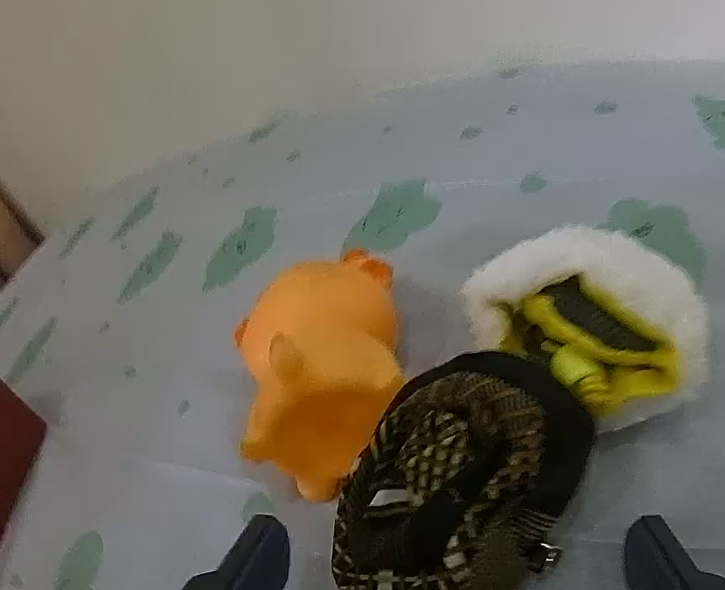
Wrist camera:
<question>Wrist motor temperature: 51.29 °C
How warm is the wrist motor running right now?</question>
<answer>The wrist motor is at 51.29 °C.</answer>
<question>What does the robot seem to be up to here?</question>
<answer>It seems to be reaching its gripper toward a few small items on a patterned surface, perhaps to pick one up.</answer>
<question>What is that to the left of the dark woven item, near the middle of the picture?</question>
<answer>An orange rubbery toy</answer>
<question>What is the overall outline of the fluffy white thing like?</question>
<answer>It is roughly round.</answer>
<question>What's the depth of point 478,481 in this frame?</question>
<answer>~10.4 centimetres</answer>
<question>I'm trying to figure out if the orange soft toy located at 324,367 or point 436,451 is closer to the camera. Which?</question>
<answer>point 436,451</answer>
